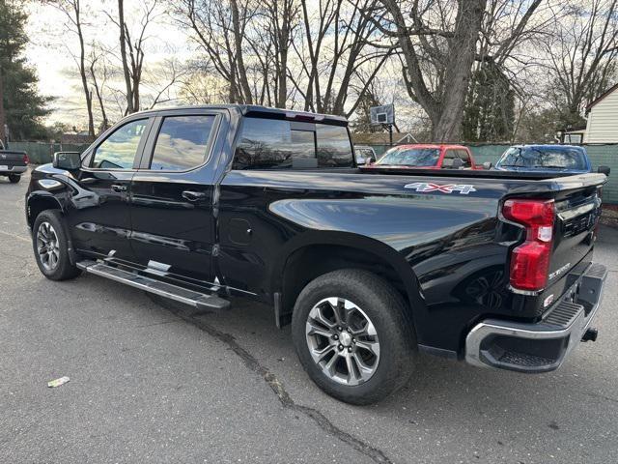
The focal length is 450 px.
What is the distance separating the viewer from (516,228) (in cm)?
218

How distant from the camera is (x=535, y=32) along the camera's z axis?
14.2 m

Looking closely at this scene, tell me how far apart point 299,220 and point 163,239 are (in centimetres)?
147

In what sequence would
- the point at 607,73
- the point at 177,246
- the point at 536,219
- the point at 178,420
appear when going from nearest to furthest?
the point at 536,219, the point at 178,420, the point at 177,246, the point at 607,73

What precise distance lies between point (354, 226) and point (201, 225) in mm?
1358

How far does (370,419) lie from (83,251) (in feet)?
11.7

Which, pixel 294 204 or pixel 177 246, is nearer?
pixel 294 204

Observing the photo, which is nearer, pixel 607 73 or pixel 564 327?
pixel 564 327

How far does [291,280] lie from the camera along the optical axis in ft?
10.4

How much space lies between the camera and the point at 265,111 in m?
3.58

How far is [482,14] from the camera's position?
1321cm

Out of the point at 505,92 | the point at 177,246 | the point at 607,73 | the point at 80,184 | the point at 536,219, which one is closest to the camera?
the point at 536,219

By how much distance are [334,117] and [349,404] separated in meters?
2.61

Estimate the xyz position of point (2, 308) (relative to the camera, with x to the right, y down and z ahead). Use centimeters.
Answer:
(-296, 74, 433)

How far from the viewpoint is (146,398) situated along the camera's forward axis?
286 centimetres

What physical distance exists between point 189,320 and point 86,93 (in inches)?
1406

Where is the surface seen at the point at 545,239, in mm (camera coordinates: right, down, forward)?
(1152, 35, 2189)

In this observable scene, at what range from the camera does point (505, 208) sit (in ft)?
7.20

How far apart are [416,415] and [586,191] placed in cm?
172

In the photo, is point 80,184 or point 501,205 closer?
point 501,205

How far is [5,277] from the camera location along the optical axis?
5324 millimetres

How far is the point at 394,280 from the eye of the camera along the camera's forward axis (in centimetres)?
284

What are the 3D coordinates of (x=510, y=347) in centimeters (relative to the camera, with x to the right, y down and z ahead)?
(104, 59, 231)
